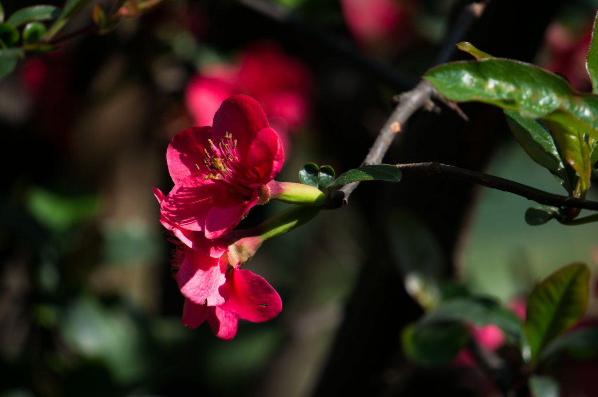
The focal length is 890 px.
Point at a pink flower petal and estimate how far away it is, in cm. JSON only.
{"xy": [196, 201], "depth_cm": 21.9}
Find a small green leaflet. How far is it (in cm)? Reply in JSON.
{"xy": [555, 306], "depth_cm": 28.5}
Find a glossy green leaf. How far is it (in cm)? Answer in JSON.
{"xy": [478, 316], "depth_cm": 30.3}
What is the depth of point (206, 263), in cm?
21.5
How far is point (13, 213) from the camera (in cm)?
41.9
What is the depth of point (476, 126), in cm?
31.0
